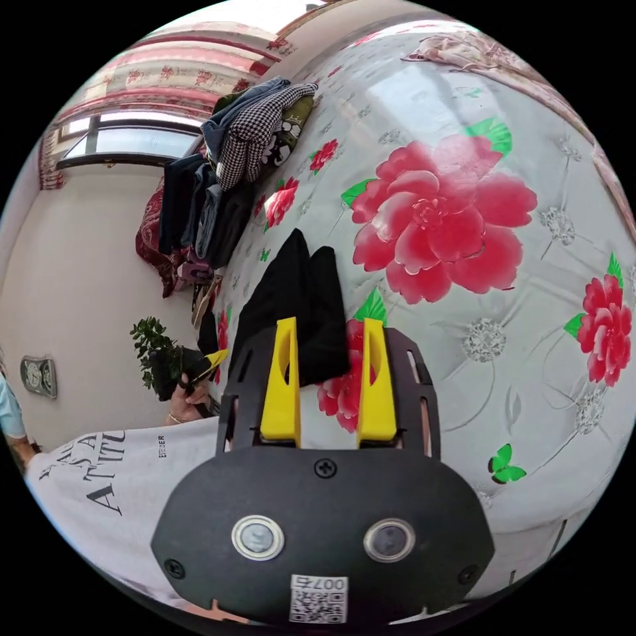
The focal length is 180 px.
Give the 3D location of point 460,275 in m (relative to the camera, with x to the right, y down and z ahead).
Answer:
(0.113, -0.038, 0.120)

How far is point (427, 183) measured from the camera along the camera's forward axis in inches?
5.34

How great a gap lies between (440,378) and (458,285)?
76mm

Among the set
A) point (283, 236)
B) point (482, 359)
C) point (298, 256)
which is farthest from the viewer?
point (283, 236)

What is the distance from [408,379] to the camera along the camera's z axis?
2.97 inches

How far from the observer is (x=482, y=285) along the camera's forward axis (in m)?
0.106

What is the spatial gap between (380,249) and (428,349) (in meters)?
0.111

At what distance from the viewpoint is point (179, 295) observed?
46.25 inches

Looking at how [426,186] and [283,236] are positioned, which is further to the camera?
[283,236]

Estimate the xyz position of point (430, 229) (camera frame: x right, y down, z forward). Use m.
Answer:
(0.101, -0.086, 0.139)

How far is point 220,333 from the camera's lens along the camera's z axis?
70.8 centimetres

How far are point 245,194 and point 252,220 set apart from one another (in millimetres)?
115

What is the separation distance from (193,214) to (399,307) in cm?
77.7

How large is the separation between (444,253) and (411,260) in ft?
0.105

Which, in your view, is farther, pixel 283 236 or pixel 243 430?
pixel 283 236

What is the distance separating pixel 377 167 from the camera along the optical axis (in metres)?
0.183

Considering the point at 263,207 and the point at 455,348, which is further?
the point at 263,207

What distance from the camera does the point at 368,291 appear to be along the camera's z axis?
190 millimetres

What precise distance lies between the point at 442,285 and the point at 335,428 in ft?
0.650

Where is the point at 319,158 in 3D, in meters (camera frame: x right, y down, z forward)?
(0.001, -0.330, 0.285)

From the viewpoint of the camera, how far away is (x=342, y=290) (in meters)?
0.220

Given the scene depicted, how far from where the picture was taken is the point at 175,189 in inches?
16.58

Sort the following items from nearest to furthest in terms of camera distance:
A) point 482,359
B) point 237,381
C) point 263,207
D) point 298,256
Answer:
point 237,381, point 482,359, point 298,256, point 263,207
